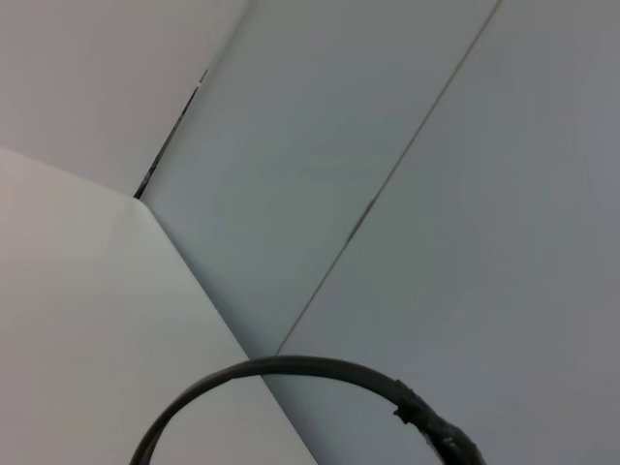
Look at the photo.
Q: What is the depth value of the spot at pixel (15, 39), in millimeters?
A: about 680 millimeters
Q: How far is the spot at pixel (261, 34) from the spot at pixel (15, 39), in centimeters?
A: about 28.6 centimeters
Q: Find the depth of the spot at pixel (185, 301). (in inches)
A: about 24.6 inches
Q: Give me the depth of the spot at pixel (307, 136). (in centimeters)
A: about 63.3 centimeters
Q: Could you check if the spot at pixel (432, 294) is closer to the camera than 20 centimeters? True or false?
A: false
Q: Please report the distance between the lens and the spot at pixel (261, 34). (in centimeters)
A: about 74.9 centimeters
